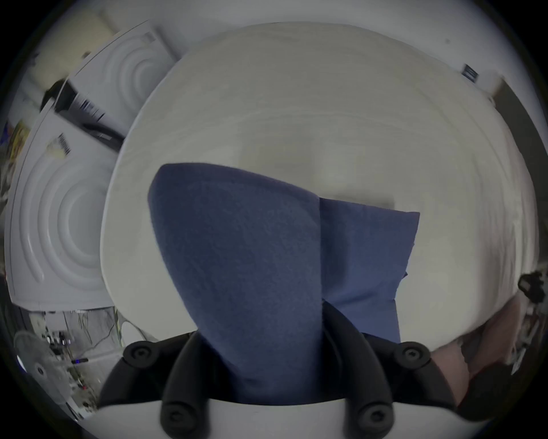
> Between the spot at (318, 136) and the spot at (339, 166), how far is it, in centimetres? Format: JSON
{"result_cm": 5.3}
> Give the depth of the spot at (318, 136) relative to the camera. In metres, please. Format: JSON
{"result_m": 0.202}
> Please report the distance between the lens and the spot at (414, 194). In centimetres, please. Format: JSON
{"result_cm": 16.8}
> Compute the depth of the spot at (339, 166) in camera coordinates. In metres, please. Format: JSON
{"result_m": 0.191}
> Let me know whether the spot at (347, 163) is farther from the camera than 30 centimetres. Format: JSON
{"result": false}
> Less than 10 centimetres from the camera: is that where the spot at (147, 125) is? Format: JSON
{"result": false}
